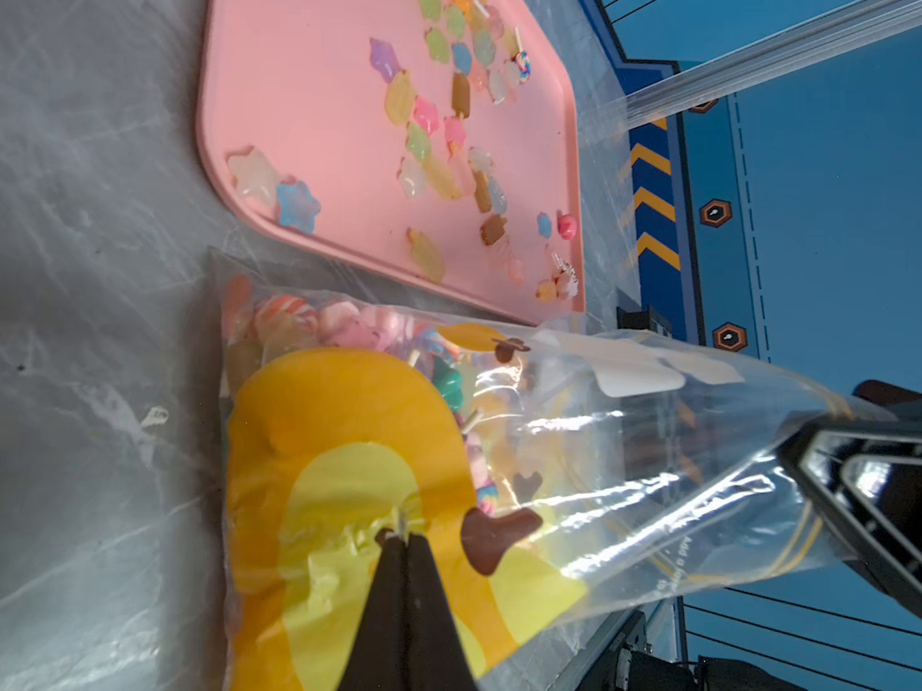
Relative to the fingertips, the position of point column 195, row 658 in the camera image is lower.
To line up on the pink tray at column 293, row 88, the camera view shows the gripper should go up.
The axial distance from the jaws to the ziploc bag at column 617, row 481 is 4 cm.
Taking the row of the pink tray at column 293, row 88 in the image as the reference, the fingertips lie below it.
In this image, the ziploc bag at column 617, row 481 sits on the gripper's right.
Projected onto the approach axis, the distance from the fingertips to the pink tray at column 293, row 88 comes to 15 cm.
